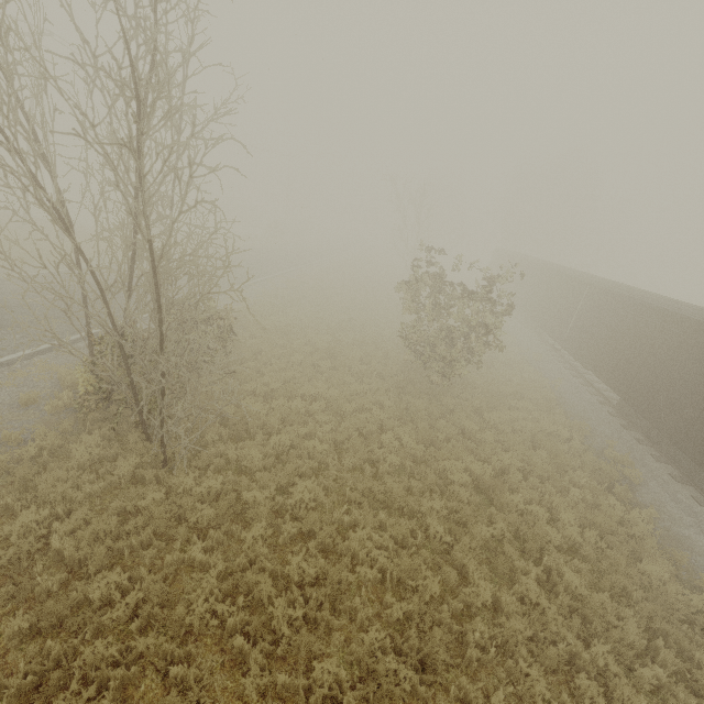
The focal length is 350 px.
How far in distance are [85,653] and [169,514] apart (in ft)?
8.74

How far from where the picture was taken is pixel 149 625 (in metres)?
5.47

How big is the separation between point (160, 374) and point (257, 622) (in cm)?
451

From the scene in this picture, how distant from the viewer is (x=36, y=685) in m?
4.62

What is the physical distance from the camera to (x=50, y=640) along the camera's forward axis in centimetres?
476

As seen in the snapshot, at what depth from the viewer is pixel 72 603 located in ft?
17.5

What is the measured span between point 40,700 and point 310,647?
338cm

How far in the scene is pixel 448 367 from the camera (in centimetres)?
1448

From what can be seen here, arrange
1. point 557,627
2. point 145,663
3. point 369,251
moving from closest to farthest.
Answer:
1. point 145,663
2. point 557,627
3. point 369,251

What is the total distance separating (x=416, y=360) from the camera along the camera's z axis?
14.6 meters

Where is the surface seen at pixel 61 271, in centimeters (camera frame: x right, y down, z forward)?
(-1539, -428, 1862)

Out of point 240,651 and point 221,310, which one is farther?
point 221,310

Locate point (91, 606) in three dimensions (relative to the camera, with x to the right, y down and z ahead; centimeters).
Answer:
(-410, 401, 554)

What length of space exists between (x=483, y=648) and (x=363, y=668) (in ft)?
7.37

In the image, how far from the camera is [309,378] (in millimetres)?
13844

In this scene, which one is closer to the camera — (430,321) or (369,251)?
(430,321)

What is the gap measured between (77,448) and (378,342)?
13.6 m

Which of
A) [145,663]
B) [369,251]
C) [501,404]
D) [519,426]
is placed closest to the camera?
[145,663]

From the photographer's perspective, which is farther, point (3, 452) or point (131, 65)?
point (3, 452)

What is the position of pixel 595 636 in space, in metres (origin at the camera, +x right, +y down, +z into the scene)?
(4.47, 5.22, 6.46)

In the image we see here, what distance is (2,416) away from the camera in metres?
8.58
